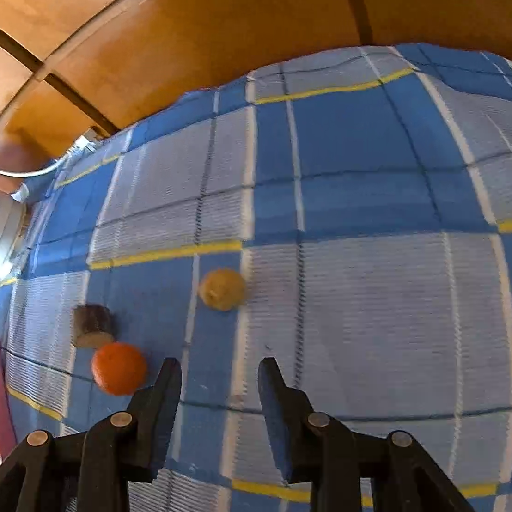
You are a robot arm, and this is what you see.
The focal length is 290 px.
Would it be wrong to deny that the orange at (118, 363) is to the right of the small yellow-brown fruit at (223, 286), from the camera's perspective? Answer: no
If the blue checked cloth at (400, 203) were pushed sideways toward the image's middle, would it go right or left? Answer: left
If one person said the orange at (118, 363) is left of the small yellow-brown fruit at (223, 286) and another said the small yellow-brown fruit at (223, 286) is left of the orange at (118, 363), which claim would be wrong, the second claim or the first claim? Answer: the second claim
